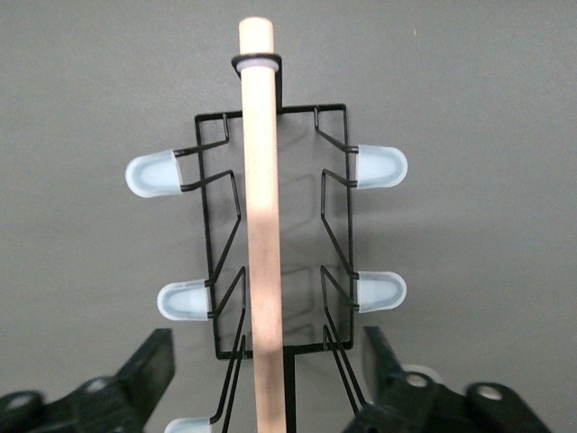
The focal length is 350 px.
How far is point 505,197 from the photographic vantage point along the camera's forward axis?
322mm

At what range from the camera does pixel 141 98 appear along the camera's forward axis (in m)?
0.30

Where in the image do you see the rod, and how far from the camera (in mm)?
(261, 207), 141 mm

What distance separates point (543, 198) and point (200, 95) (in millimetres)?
326

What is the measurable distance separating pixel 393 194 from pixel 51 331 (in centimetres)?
34.2

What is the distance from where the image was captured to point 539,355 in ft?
1.14

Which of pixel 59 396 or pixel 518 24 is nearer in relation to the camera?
pixel 518 24

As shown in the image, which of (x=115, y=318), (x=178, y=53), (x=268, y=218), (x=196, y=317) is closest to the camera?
(x=268, y=218)

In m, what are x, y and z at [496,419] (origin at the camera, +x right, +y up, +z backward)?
(0.052, -0.051, -0.088)

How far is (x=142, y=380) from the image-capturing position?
0.397 feet

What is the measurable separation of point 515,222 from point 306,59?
0.24 meters

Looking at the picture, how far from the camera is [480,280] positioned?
1.092 feet

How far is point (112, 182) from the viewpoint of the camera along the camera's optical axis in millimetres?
308

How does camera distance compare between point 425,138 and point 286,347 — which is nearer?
point 425,138

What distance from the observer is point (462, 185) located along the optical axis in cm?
31.9

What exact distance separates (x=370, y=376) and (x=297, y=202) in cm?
19.6

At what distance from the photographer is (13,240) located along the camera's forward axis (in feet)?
1.02

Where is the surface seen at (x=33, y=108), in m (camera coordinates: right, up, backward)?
(-0.220, 0.096, -0.296)
